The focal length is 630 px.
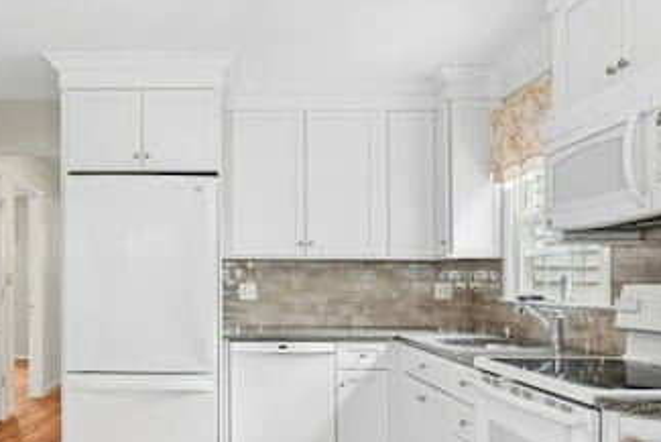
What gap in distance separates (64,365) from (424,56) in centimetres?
262

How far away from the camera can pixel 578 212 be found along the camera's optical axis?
2356 mm

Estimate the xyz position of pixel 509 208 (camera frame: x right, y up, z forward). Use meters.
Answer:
(1.02, 0.06, 3.87)

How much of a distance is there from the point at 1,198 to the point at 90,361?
2478mm

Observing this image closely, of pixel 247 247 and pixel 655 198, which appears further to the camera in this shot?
pixel 247 247

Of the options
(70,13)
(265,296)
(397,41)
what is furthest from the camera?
(265,296)

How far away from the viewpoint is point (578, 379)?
1984 millimetres

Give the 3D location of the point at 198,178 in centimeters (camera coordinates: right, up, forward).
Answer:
(-74, 23, 345)

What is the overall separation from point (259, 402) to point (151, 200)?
1.30 m

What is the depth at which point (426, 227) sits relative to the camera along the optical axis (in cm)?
407

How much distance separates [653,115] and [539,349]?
4.80 feet

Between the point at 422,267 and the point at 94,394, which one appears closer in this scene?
the point at 94,394

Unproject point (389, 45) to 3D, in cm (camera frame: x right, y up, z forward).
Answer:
(29, 91, 348)

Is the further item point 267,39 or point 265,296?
point 265,296

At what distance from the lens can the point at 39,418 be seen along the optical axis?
5002 millimetres

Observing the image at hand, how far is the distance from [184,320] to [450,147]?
1864 mm

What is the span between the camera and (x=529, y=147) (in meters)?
3.43

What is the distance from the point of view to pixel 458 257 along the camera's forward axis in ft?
12.7

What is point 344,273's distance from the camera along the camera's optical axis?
4223 mm

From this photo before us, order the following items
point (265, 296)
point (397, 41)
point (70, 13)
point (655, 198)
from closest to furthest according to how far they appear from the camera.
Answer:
point (655, 198)
point (70, 13)
point (397, 41)
point (265, 296)

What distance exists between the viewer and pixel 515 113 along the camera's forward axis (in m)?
3.61

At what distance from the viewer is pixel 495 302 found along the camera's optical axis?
3937 mm

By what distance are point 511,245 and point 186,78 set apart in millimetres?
2079
